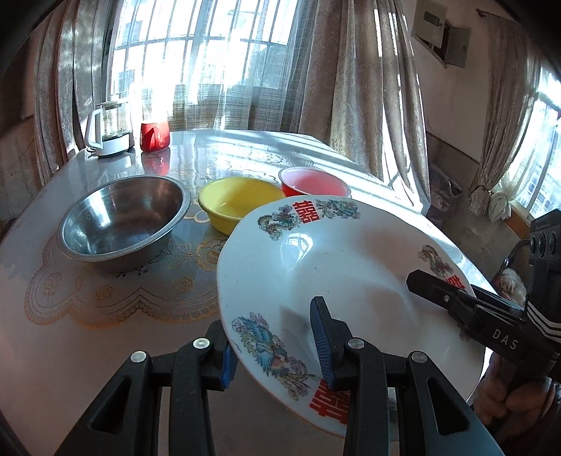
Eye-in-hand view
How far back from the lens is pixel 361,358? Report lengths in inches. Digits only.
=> 2.7
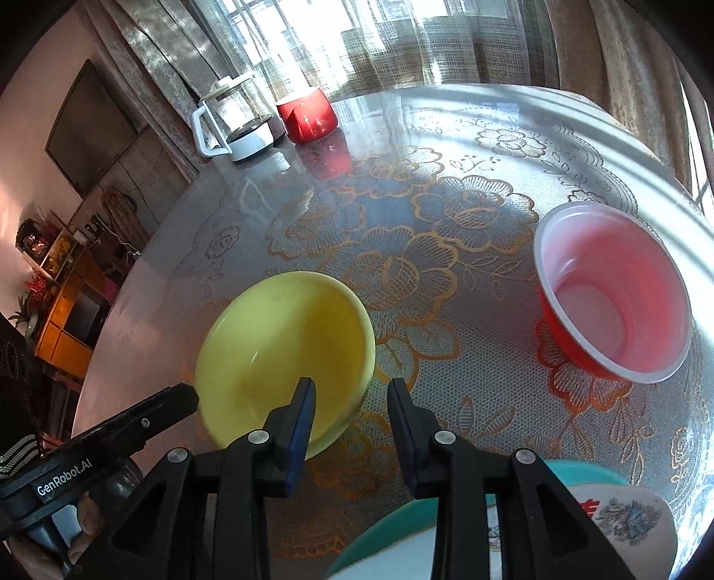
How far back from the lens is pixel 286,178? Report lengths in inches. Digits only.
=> 13.6
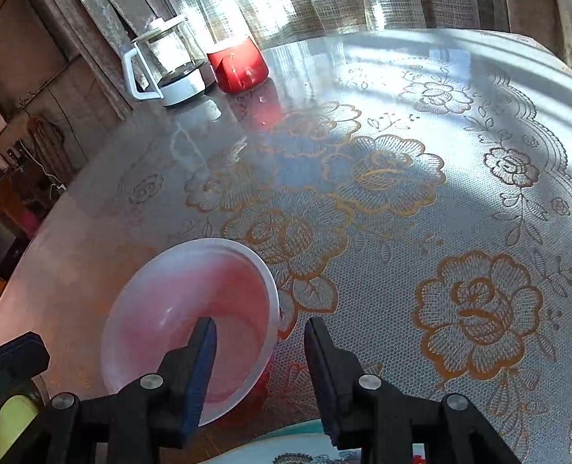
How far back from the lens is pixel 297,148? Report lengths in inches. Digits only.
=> 12.3
